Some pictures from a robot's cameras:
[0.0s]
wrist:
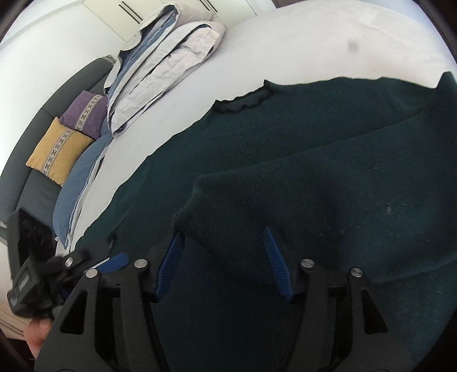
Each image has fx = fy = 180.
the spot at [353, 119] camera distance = 11cm
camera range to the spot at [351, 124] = 11cm
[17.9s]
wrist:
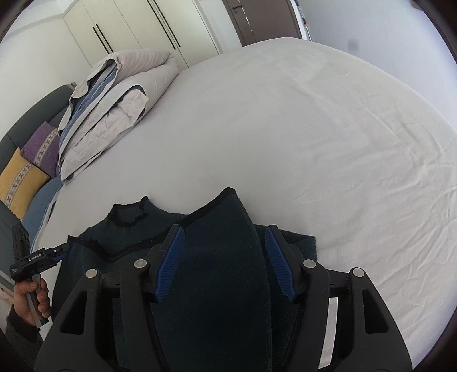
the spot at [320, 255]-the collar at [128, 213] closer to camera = the spot at [320, 255]
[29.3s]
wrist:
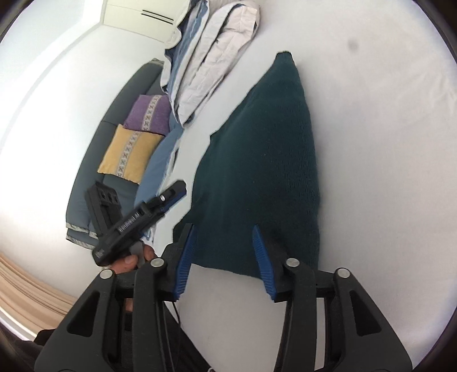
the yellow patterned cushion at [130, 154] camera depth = 126cm
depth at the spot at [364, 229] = 9cm
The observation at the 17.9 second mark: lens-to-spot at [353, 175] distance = 19cm
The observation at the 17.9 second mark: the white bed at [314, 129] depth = 26cm
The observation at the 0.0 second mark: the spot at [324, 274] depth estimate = 7cm
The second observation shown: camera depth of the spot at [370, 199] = 16cm
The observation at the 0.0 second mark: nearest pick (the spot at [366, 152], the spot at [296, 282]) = the spot at [296, 282]
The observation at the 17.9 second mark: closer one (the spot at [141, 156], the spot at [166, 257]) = the spot at [166, 257]
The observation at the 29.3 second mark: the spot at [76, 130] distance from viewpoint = 130cm
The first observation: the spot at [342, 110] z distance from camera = 12cm
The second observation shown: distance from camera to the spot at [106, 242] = 27cm
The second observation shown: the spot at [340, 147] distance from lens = 22cm
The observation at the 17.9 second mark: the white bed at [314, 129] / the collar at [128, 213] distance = 37cm
